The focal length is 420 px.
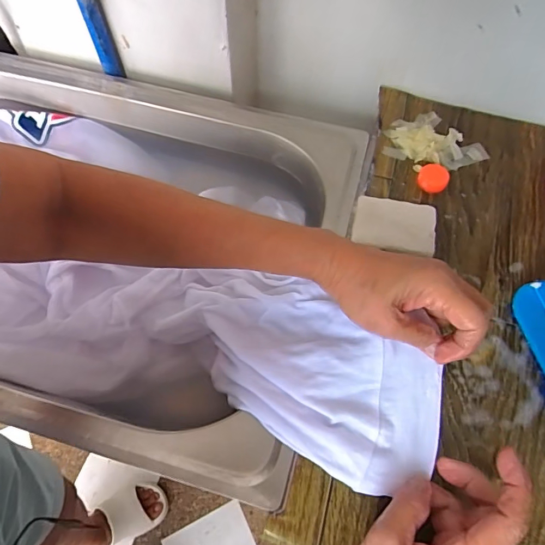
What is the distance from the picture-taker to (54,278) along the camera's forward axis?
0.437 m

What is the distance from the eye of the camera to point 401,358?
0.329 metres

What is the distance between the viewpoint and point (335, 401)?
0.326 meters

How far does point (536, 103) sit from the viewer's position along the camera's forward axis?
495 millimetres

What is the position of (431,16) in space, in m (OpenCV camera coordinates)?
(0.171, -0.276, 0.451)

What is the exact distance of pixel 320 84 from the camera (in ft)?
1.852

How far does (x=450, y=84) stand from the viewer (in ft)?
1.676

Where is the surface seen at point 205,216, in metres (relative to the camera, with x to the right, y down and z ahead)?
(-0.049, -0.041, 0.306)

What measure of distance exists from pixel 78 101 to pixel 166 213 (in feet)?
1.133

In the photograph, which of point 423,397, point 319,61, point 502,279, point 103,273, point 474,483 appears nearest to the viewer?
point 474,483

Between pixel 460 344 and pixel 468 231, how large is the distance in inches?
7.25

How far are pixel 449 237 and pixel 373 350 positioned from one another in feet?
0.577

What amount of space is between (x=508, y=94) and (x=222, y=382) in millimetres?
467

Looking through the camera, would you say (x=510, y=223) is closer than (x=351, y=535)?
No

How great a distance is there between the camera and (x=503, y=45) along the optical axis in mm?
458

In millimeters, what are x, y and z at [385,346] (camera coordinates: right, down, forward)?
(88, 58, 327)

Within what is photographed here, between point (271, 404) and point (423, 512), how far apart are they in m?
0.128

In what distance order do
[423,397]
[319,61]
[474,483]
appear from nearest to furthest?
1. [474,483]
2. [423,397]
3. [319,61]

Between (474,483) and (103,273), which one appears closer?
(474,483)

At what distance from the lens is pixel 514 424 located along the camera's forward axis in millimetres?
340

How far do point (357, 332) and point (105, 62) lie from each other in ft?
1.496

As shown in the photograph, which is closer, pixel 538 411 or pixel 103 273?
pixel 538 411

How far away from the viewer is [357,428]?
1.043ft
